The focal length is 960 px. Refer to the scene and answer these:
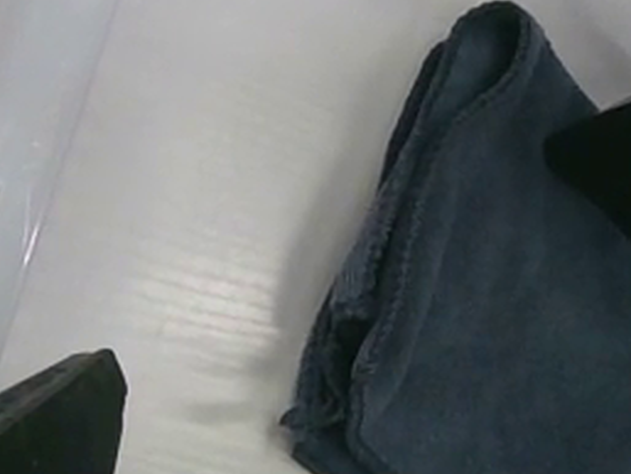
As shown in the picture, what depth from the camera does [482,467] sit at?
0.309 m

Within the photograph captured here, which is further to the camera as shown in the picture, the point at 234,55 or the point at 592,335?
the point at 592,335

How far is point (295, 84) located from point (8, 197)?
6.01 inches

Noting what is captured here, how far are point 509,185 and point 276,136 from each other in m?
0.078

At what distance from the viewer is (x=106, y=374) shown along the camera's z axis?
151mm

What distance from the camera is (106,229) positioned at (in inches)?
11.01

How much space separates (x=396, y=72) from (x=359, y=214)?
5.1 cm

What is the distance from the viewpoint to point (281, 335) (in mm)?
299

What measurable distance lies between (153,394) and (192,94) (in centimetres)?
8.9

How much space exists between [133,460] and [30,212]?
0.410 feet

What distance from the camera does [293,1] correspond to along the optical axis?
311 mm

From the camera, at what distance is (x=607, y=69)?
367mm

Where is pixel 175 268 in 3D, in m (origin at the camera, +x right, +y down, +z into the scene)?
(-0.040, 0.010, 0.287)

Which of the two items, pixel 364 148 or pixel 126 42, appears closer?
pixel 126 42

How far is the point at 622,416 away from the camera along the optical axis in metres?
0.330

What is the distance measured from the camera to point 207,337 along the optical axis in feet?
0.948

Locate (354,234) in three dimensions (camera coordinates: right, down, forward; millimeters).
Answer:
(13, -1, 313)

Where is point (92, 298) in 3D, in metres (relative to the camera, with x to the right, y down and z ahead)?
(-0.062, 0.017, 0.276)

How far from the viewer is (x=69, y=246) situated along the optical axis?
27.5cm

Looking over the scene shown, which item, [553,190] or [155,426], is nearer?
[155,426]

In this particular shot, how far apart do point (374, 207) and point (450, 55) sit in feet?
0.187
